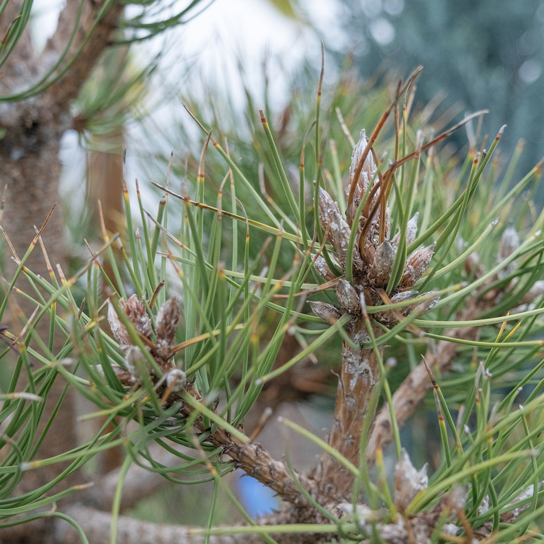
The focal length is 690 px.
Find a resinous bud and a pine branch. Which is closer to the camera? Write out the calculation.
Resinous bud: pixel (407, 482), depth ≈ 19.7 cm
Pine branch: pixel (184, 539), depth ≈ 30.2 cm
Depths: 19.7 < 30.2
Answer: resinous bud
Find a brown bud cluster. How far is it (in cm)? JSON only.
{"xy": [366, 245], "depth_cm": 21.2}
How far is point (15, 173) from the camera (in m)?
0.321
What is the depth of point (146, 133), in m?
0.385
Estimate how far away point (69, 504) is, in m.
0.349
